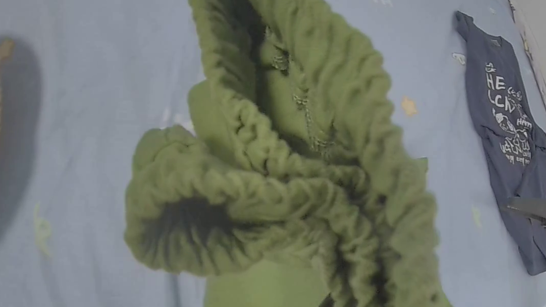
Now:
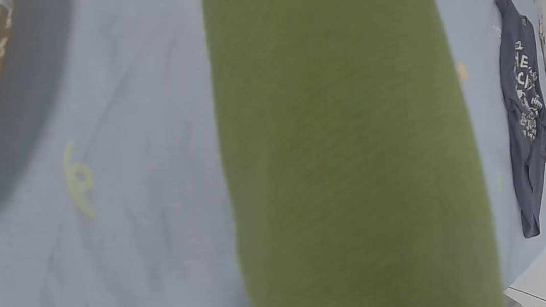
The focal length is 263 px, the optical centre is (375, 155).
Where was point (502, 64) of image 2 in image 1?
[469, 90]
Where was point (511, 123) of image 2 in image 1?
[487, 152]
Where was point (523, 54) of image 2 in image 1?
[497, 76]
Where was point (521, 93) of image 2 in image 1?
[502, 116]
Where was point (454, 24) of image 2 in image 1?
[395, 60]
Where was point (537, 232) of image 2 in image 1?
out of view
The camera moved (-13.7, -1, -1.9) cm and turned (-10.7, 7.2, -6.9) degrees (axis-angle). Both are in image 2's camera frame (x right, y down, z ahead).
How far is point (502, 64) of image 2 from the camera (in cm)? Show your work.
Match in image 1: (469, 90)
Lens distortion: too large to triangulate
Depth by eye ~ 56.1 cm
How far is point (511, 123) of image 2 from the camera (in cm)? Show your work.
Match in image 1: (487, 152)
Lens distortion: too large to triangulate
Depth by eye ~ 55.1 cm
